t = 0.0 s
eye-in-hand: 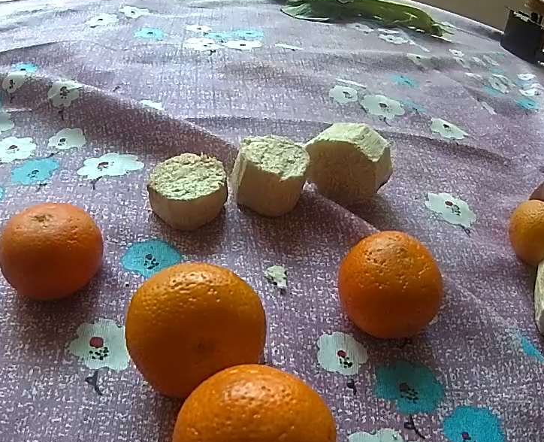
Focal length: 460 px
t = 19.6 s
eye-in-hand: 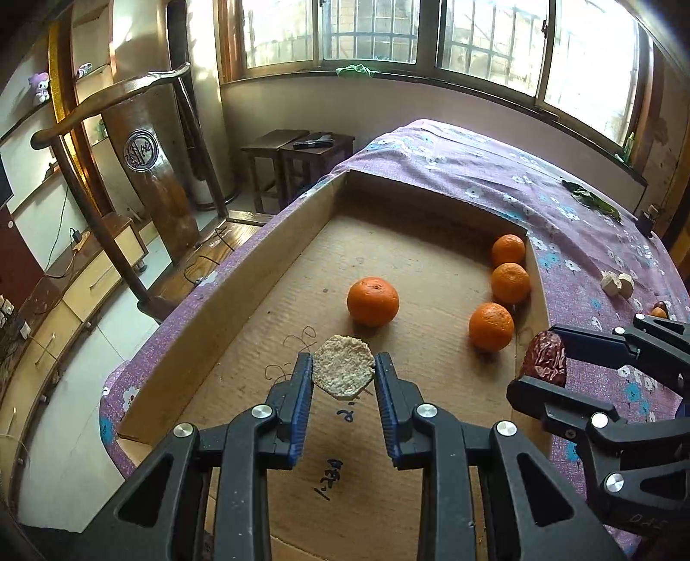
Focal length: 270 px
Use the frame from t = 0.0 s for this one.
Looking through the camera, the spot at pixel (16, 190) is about one hundred seventy-five millimetres away.
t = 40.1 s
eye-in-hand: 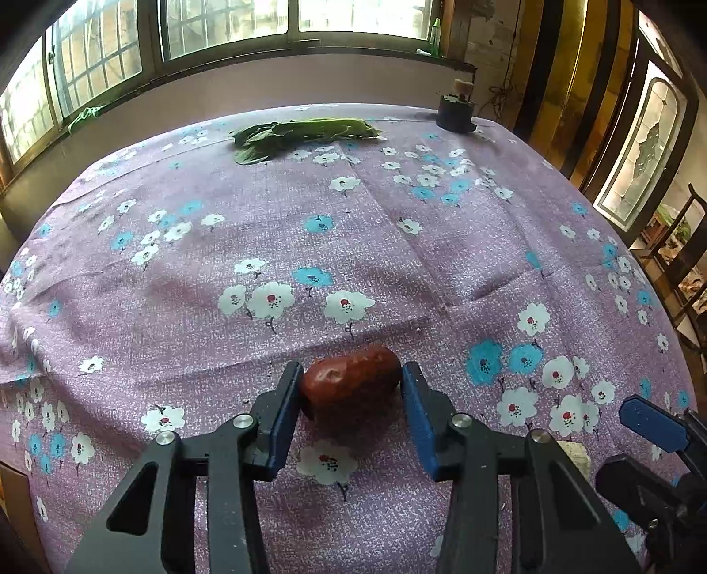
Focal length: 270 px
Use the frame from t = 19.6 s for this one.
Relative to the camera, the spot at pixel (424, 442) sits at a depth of sixty-eight millimetres.
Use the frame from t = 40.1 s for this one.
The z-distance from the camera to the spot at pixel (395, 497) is ninety-six millimetres.
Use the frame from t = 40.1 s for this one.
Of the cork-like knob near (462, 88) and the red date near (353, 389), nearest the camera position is the red date.
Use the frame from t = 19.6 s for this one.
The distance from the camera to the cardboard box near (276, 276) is one hundred ninety-seven millimetres.
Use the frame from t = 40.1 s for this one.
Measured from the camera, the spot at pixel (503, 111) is nine hundred thirty-one millimetres away.
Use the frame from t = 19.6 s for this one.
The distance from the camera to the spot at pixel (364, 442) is one hundred twenty-six millimetres.
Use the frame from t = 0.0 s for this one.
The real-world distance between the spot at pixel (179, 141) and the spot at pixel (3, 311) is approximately one hundred seven millimetres.
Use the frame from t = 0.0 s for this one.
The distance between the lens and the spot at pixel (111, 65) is two hundred seventy-eight millimetres.
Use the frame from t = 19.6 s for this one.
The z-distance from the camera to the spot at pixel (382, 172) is three hundred forty-three millimetres.
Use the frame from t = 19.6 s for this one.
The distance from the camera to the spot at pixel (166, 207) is five hundred fifteen millimetres.
